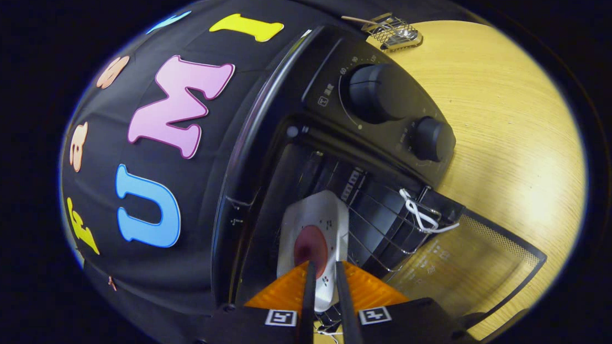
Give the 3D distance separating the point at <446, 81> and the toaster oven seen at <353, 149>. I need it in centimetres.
around 24cm

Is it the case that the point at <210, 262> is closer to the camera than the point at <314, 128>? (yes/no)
no

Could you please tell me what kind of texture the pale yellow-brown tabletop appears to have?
Wood grain

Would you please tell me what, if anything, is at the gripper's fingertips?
A whitish object with a reddish round area on it is at the gripper's fingertips.

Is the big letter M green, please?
No, the big letter M is pink.

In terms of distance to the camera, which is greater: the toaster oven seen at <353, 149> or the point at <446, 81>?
the point at <446, 81>

